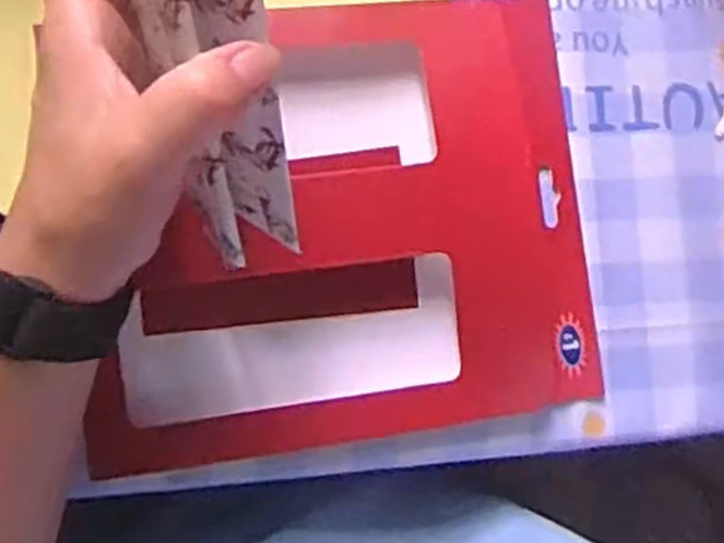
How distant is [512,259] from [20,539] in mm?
238

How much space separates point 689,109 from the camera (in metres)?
0.429

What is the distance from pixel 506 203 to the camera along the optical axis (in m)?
0.400

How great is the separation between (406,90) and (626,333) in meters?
0.158

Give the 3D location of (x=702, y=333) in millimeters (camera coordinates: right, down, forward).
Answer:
(167, 31, 430)

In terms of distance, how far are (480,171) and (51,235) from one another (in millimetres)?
193

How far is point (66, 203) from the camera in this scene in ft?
0.889

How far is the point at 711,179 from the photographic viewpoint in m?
0.430

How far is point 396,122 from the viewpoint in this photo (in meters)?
0.404

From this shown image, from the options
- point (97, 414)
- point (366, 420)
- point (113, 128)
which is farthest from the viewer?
point (366, 420)

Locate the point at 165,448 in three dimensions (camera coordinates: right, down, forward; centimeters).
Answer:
(-8.4, 7.6, 37.6)

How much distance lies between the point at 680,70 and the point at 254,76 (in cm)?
25.6

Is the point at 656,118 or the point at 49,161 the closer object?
the point at 49,161

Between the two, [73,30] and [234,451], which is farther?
[234,451]

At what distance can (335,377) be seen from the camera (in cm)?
39.5

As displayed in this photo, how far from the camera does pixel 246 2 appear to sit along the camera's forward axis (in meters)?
0.267

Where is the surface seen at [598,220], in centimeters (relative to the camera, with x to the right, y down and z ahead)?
(11.4, -2.4, 42.2)

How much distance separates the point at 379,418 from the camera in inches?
15.66

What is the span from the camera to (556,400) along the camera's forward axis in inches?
16.15

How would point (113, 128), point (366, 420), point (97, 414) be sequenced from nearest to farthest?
1. point (113, 128)
2. point (97, 414)
3. point (366, 420)

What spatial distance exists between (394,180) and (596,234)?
4.23 inches

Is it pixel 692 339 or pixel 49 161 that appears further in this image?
pixel 692 339

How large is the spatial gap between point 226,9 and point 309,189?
118mm
